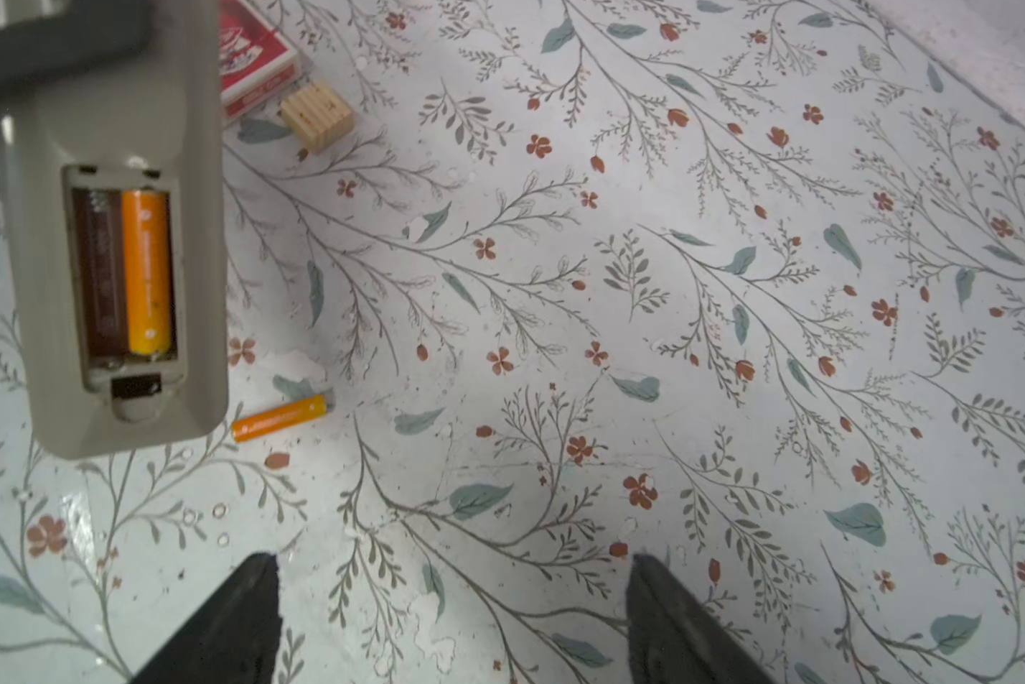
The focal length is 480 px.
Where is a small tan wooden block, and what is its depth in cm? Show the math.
Pixel: (316, 114)
Opposite edges: (297, 91), (338, 139)
Apparent span = √((338 − 297)² + (139 − 91)²) = 63 px
Physical span ≈ 3.4 cm
Depth = focal length × physical span ÷ apparent span = 480 × 3.4 ÷ 63 = 25.9 cm
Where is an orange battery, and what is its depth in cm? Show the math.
Pixel: (144, 204)
Opposite edges: (143, 190), (151, 356)
Apparent span = √((151 − 143)² + (356 − 190)²) = 166 px
Physical span ≈ 4.3 cm
Depth = focal length × physical span ÷ apparent span = 480 × 4.3 ÷ 166 = 12.4 cm
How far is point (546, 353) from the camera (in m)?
0.262
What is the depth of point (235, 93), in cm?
27.0
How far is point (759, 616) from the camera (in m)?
0.233
